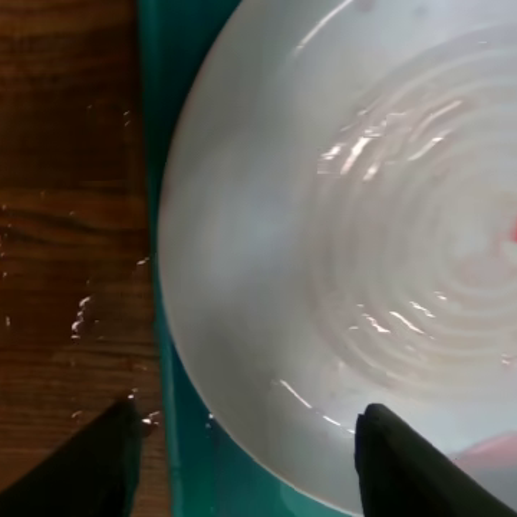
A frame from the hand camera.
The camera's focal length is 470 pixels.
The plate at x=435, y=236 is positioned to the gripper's right.
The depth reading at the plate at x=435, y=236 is 133 mm.
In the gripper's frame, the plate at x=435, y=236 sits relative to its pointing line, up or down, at 20 mm up.
